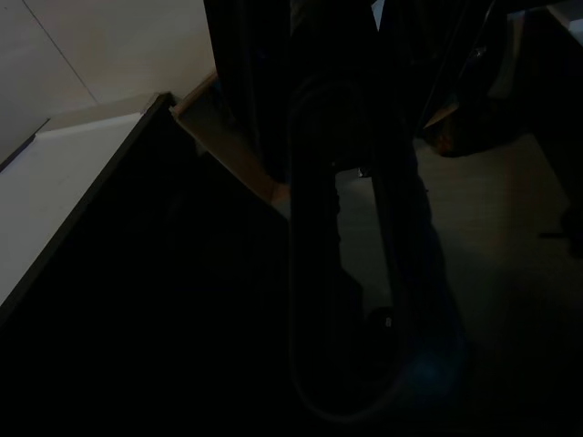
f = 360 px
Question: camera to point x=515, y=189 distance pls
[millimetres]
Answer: 829 mm.

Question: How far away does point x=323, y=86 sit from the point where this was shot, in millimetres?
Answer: 66 mm.

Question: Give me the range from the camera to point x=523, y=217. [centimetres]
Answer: 87.8 cm.

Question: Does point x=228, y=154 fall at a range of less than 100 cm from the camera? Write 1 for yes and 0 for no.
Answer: 1

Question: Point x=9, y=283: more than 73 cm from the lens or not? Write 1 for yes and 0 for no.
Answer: 0

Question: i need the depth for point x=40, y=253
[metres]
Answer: 0.509 m.

